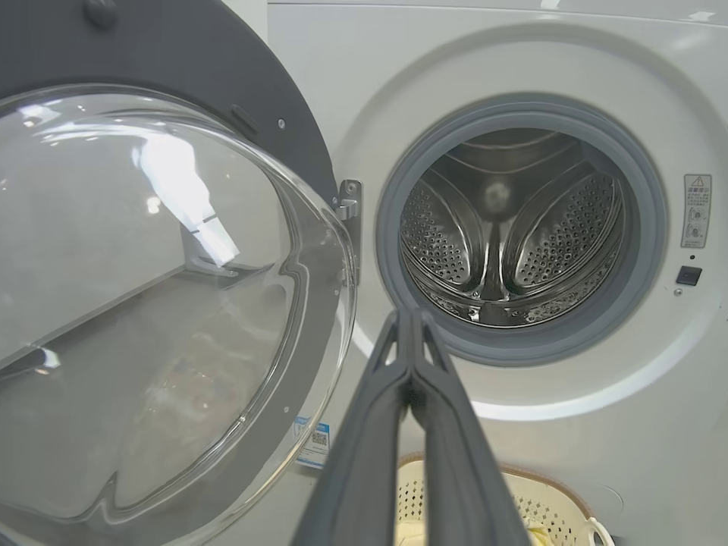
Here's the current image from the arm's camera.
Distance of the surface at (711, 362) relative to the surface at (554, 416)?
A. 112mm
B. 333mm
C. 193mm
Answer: C.
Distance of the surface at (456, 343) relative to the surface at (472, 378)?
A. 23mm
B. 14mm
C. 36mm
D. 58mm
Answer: D.
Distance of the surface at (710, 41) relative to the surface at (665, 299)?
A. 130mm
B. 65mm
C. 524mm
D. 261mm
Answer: D.
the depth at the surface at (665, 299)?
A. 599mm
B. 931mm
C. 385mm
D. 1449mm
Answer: C.
